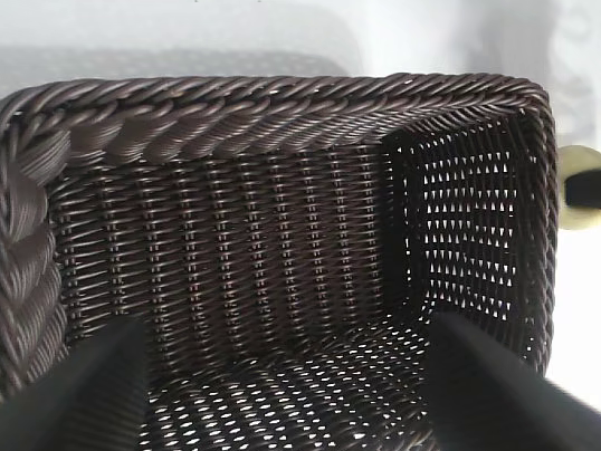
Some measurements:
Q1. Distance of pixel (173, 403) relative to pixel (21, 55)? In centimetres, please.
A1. 18.0cm

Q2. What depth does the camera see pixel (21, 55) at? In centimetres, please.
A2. 26.2cm

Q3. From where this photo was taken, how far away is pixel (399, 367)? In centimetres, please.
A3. 32.6cm

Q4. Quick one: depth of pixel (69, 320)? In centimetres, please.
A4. 27.1cm

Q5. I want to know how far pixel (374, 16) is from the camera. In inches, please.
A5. 14.1in

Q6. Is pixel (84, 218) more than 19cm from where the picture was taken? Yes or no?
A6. yes

